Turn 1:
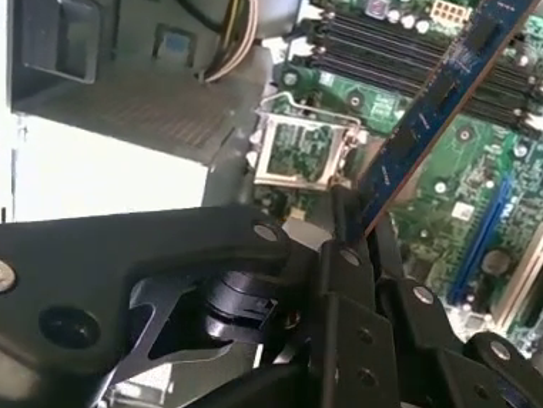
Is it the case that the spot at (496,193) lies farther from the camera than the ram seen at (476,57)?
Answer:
yes
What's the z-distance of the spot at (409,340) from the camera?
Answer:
4.0 in.
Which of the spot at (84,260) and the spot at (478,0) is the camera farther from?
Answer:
The spot at (478,0), I'd say.
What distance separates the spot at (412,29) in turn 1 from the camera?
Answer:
13.1 in or so.
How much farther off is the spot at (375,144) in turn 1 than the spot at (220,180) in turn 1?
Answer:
3.1 in farther.
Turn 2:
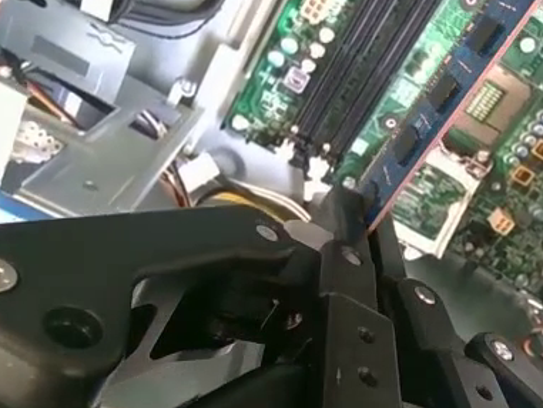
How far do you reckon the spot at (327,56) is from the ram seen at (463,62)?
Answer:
Looks like 6.7 in.
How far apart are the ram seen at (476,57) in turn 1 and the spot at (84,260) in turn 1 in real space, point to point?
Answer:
It's about 3.9 in.
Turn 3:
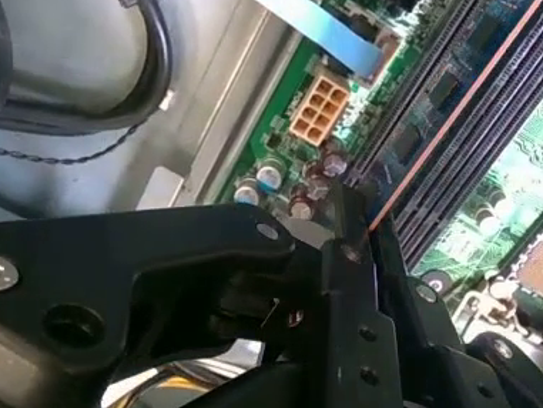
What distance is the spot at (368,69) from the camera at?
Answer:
It's about 5.6 in away.
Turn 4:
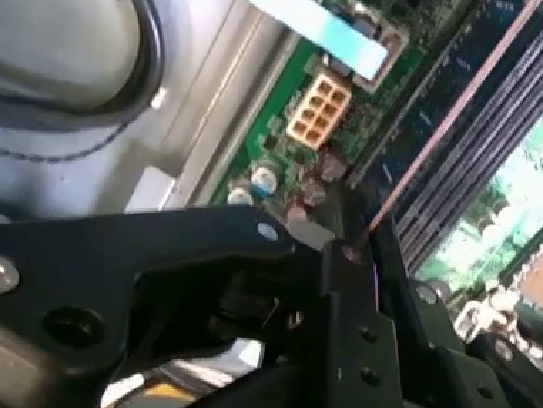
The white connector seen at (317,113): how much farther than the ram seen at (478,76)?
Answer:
Close to 0.8 in.
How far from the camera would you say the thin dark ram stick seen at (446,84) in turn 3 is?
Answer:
The camera is 5.6 in from the thin dark ram stick seen at (446,84) in turn 3.
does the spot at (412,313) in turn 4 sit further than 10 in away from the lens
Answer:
no
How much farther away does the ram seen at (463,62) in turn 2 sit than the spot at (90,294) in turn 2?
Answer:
It's 2.3 in farther away.
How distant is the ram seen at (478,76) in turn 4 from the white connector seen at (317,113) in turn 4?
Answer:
Around 1.7 in, point to point.
